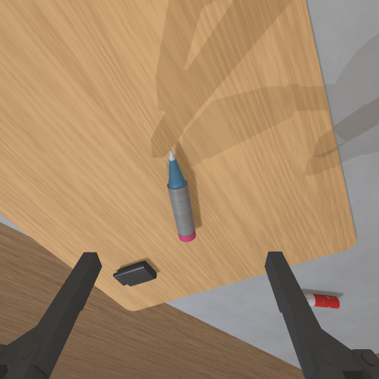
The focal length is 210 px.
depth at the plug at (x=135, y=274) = 240 mm
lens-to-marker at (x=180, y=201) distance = 172 mm
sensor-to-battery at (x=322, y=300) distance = 254 mm
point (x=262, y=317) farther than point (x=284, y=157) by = 137 mm
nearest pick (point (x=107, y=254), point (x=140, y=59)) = point (x=140, y=59)
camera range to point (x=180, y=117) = 152 mm
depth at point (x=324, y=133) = 154 mm
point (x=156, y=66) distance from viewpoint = 135 mm
